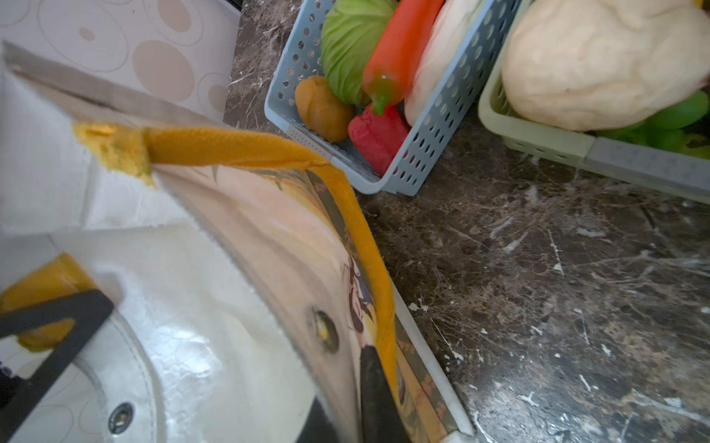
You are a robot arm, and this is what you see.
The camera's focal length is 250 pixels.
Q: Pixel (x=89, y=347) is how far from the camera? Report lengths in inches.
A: Pixel (x=89, y=347) is at a depth of 5.6 in.
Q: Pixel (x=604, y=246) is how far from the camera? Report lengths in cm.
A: The distance from the camera to pixel (x=604, y=246) is 18.4 cm.
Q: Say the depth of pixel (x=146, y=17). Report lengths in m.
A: In camera coordinates, pixel (x=146, y=17) has a depth of 0.475 m.
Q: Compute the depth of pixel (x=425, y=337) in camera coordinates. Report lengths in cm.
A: Relative to the camera, pixel (x=425, y=337) sits at a depth of 25.2 cm.
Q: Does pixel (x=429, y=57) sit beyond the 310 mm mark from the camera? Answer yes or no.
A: No.
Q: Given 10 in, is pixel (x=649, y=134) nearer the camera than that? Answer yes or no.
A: Yes.
